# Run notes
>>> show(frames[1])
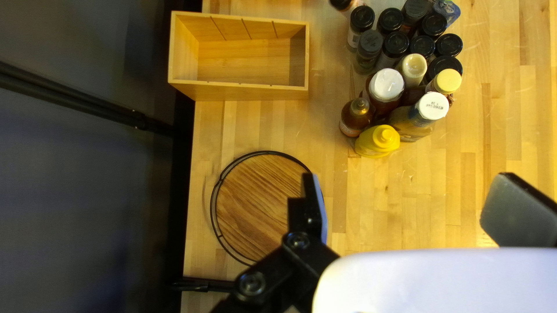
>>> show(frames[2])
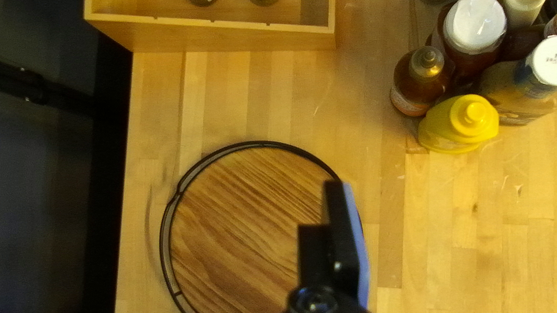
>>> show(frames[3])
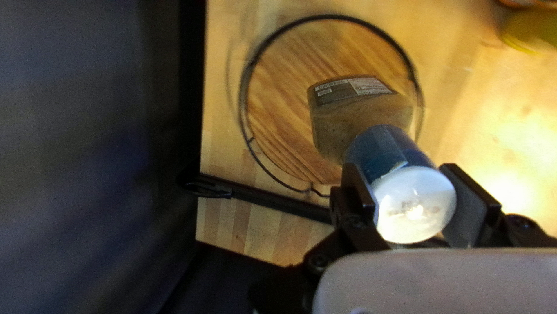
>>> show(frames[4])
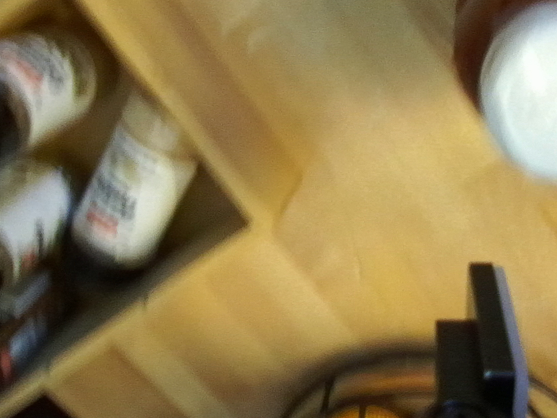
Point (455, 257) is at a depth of 40.1 cm.
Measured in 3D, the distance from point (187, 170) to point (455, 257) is 15.9 cm.
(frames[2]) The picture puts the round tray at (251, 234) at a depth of 64.9 cm.
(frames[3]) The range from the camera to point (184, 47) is 66.0 cm.
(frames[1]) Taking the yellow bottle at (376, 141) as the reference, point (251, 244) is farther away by 12.8 cm.
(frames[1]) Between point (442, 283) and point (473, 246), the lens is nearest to point (442, 283).
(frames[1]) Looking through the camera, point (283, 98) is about 67.3 cm away.
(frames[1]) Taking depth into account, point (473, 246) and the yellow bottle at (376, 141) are 31.2 cm apart.
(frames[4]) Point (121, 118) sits 36.5 cm from the camera.
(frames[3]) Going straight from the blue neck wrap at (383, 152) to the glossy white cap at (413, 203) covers 2.7 cm.
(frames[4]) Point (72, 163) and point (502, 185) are 23.9 cm apart.
